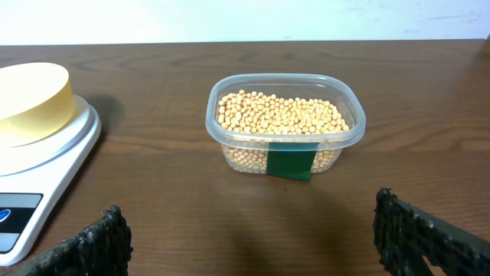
Looking at this frame, how far are the fingertips from the scale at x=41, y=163?
Answer: ~27.4 cm
